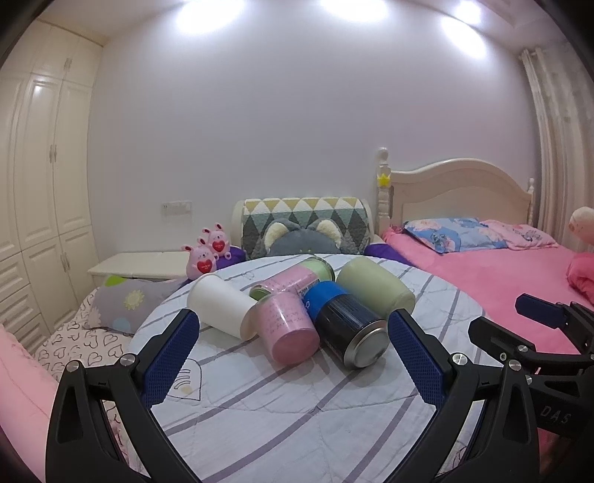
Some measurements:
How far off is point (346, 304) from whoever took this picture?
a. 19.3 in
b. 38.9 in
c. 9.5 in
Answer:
c
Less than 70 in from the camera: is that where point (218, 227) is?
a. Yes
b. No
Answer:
a
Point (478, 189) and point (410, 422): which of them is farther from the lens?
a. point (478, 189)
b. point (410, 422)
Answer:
a
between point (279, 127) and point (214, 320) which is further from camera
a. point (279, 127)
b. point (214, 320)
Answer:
a
